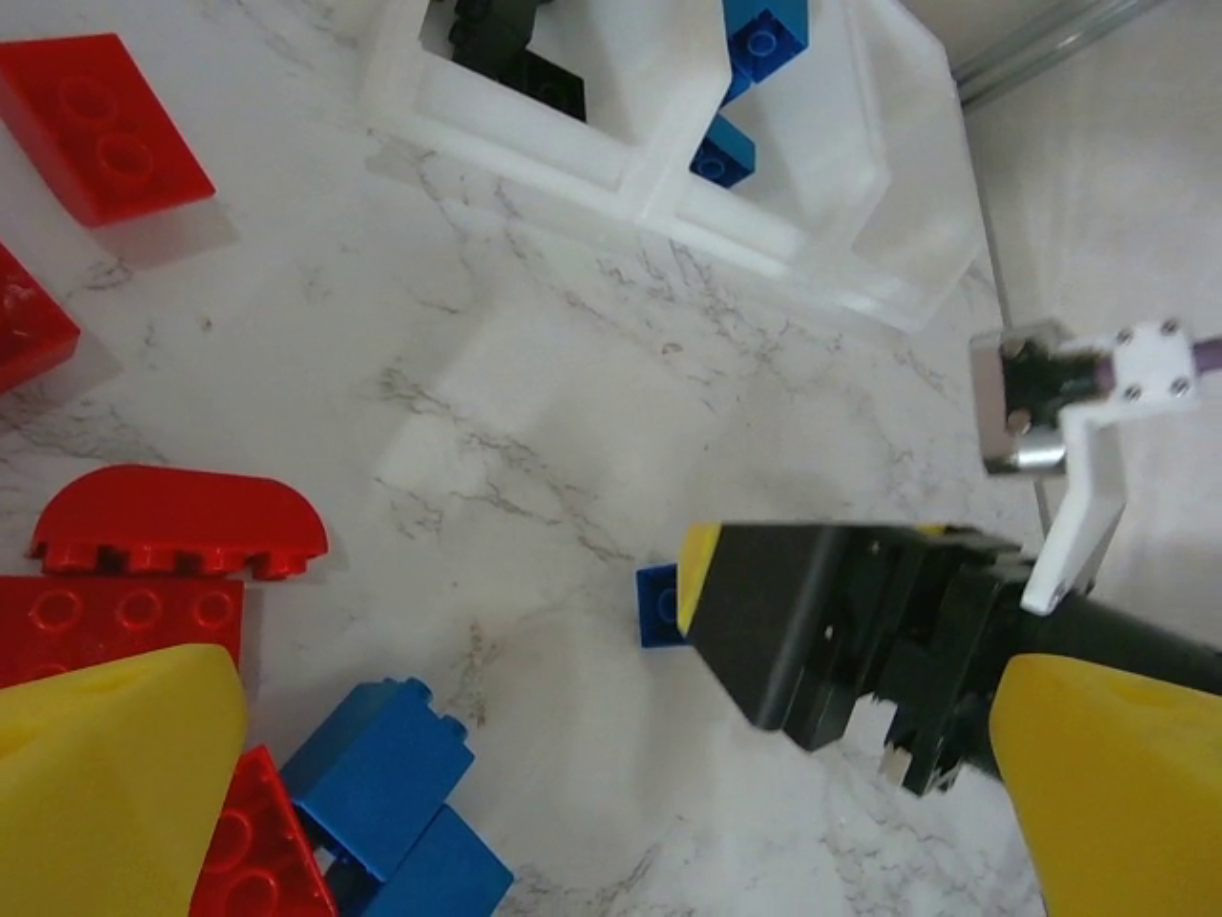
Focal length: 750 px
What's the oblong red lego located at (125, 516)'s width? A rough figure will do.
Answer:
27 mm.
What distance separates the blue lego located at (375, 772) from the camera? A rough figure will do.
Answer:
192 mm.
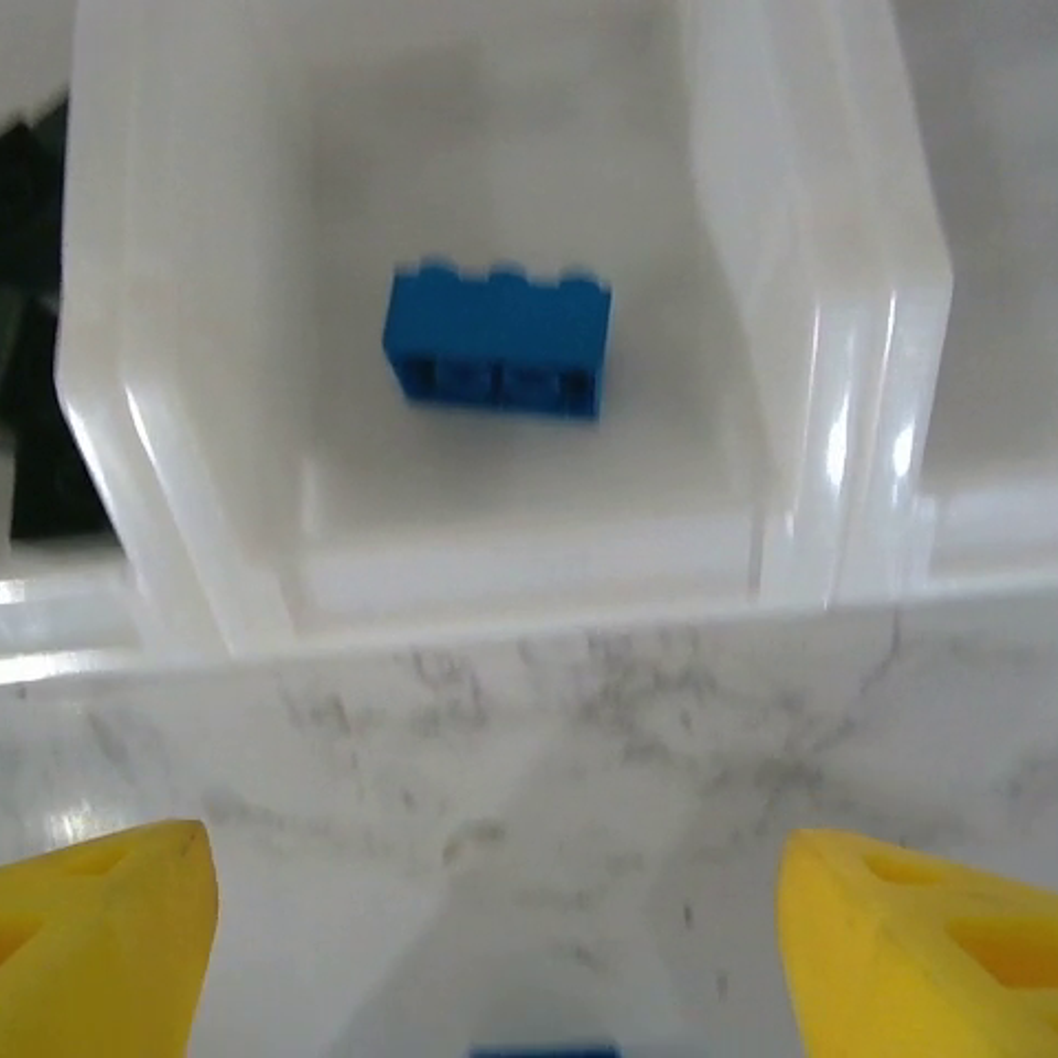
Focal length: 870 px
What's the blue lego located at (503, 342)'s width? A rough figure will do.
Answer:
46 mm.
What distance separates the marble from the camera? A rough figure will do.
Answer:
191 mm.
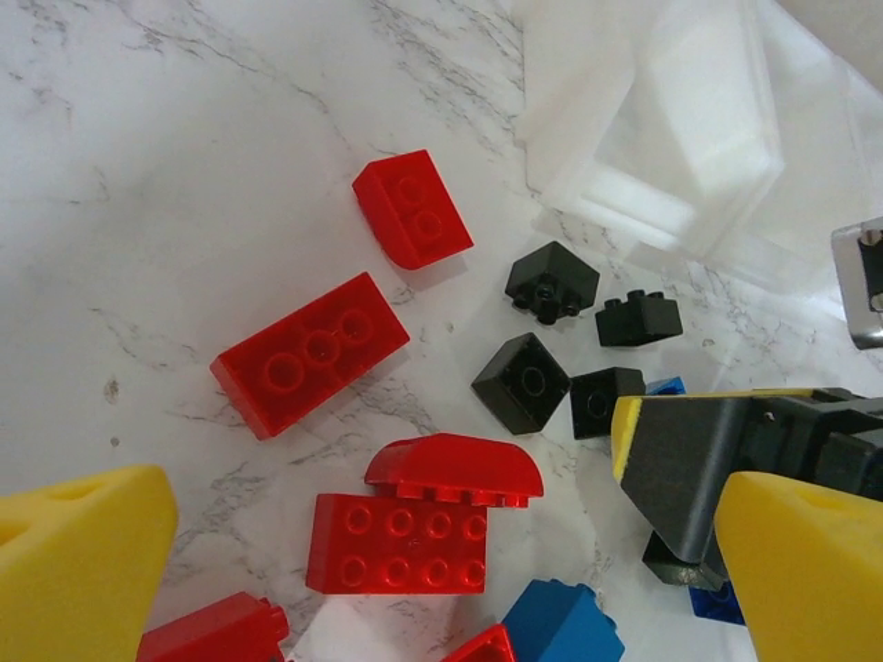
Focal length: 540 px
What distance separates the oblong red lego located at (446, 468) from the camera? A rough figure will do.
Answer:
193 mm.
